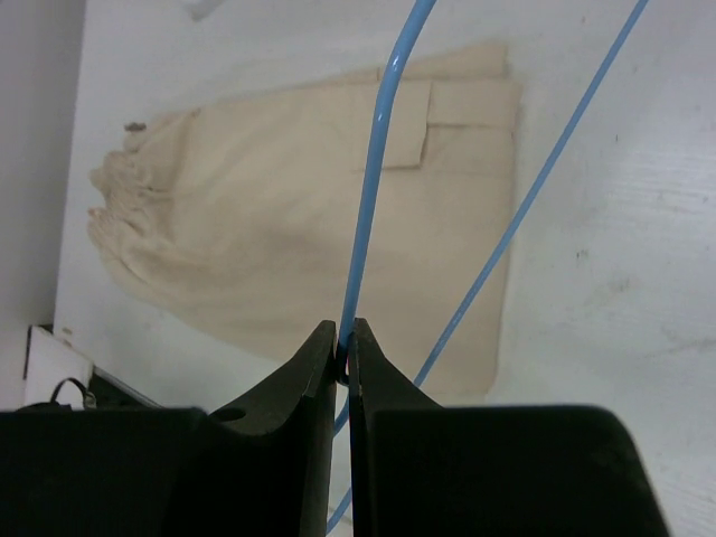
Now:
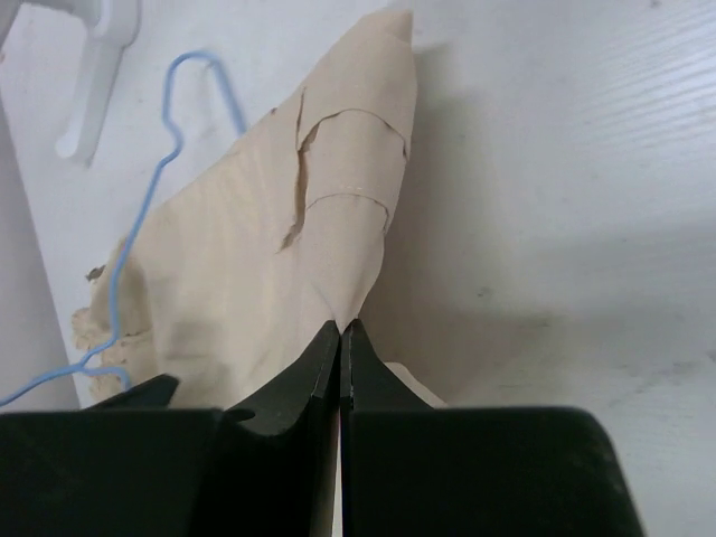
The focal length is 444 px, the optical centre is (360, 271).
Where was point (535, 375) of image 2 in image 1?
[599, 325]
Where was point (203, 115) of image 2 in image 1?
[372, 26]
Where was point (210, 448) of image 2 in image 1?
on the gripper
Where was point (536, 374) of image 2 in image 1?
[600, 324]
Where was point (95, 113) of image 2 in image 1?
out of view
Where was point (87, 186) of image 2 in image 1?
[186, 34]
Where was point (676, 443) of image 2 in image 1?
[684, 393]
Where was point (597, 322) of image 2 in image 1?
[665, 300]
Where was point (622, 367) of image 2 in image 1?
[669, 335]
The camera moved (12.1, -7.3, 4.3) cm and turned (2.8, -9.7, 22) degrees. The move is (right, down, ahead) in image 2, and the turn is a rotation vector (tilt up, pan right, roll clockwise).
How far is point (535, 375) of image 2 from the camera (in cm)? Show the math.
Same point in image 1: (599, 325)
Lens distortion: small
Corrected for the turn = (599, 325) rotated by (-2.8, 9.7, -22) degrees = (714, 234)
Shift in x = 714 - 535 = 179 px
Pixels from centre = 714 - 360 = 354 px
Depth = (focal length * move right - pixels from centre * move ahead) / shift = (444 * 12.1 - 354 * 4.3) / 179 = (5372.4 - 1522.2) / 179 = 3850.2 / 179 = 21.5 cm
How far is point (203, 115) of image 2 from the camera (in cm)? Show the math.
Same point in image 1: (372, 26)
Lens distortion: small
Corrected for the turn = (372, 26) rotated by (-2.8, 9.7, -22) degrees = (358, 52)
Shift in x = 358 - 203 = 155 px
Pixels from centre = 358 - 360 = -2 px
Depth = (focal length * move right - pixels from centre * move ahead) / shift = (444 * 12.1 - (-2) * 4.3) / 155 = (5372.4 - (-8.6)) / 155 = 5381 / 155 = 34.7 cm
